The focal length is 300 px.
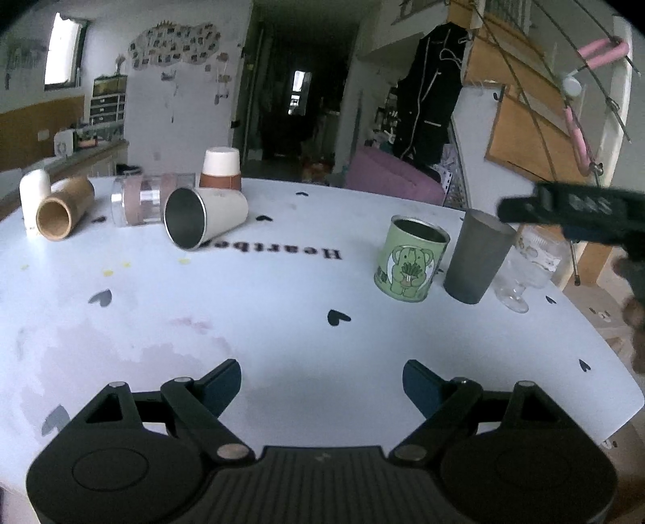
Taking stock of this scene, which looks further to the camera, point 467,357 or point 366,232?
point 366,232

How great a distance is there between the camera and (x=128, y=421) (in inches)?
2.57

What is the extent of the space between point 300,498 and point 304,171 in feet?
10.21

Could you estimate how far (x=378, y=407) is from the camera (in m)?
0.22

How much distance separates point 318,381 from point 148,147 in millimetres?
3057

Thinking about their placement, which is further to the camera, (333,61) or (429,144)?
(333,61)

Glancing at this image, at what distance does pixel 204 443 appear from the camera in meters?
0.06

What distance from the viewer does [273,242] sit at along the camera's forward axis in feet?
1.32

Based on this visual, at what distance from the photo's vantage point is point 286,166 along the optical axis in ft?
12.19

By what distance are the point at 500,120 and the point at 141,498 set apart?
3.169ft

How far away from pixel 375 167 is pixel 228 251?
1.02 metres

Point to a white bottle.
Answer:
(34, 197)

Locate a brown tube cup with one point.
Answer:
(65, 207)

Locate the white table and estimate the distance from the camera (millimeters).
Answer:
(282, 314), 288 millimeters

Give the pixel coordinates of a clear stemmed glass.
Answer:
[528,266]

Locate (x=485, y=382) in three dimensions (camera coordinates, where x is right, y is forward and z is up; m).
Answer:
(0.161, 0.256, -0.087)

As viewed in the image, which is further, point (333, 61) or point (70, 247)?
point (333, 61)

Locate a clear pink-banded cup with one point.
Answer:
(147, 198)

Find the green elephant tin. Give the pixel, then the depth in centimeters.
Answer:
[411,258], 31.4 centimeters

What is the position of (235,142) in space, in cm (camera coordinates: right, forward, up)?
(-88.0, 270.3, 154.2)

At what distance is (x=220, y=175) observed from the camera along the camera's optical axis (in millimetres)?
415

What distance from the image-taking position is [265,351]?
0.25 metres

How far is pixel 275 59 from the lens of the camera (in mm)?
3166
